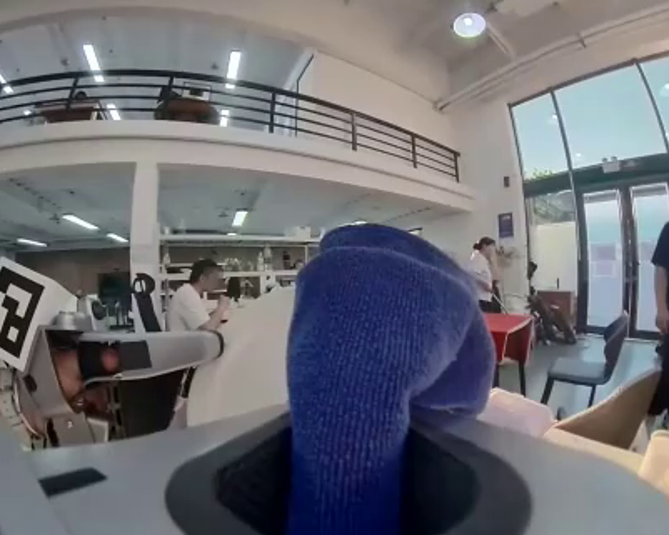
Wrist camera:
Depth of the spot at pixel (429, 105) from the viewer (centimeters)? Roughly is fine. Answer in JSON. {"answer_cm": 470}
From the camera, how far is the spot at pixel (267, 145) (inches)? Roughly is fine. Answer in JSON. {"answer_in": 112}
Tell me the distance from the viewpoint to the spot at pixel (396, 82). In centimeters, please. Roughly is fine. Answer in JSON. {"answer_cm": 425}
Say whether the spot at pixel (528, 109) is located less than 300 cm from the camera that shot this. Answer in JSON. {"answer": false}
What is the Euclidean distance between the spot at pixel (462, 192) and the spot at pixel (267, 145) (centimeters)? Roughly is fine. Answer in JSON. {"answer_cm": 368}
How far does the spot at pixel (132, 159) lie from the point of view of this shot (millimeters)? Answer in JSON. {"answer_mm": 2215}
